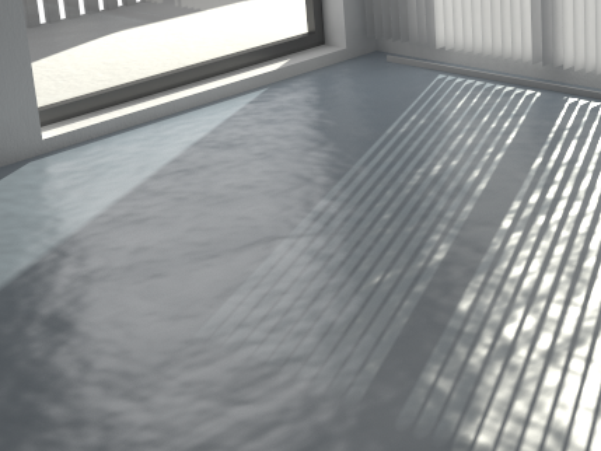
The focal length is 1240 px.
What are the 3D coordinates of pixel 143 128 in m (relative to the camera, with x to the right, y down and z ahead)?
(-1.15, -0.72, 9.33)

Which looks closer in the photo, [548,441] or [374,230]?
[548,441]

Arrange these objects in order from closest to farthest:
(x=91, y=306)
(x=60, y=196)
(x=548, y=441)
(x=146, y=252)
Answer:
(x=548, y=441) < (x=91, y=306) < (x=146, y=252) < (x=60, y=196)

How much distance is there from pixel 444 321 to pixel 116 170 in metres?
3.27

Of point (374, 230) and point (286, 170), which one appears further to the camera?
point (286, 170)

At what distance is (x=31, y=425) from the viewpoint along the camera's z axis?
5438 millimetres

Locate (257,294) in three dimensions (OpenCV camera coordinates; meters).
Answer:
(-0.21, 0.35, 6.43)

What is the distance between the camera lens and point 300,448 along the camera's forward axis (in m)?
5.04

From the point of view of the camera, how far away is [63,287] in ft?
22.1

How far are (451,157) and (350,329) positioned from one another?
2484mm

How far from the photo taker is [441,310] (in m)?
6.05

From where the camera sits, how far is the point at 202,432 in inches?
206

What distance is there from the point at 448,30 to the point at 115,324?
488 cm

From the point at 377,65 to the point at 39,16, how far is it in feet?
9.55

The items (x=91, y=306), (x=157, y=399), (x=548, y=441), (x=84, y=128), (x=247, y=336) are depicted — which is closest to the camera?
(x=548, y=441)

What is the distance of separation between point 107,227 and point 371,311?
206 centimetres

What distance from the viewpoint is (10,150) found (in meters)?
8.76

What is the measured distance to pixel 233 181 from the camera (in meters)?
8.06

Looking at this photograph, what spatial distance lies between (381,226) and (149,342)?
1681 mm

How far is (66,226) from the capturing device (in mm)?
7577

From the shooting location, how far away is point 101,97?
9.46 metres

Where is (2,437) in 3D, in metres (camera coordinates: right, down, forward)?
(-1.21, 0.86, 5.37)

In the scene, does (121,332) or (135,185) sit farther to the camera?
(135,185)
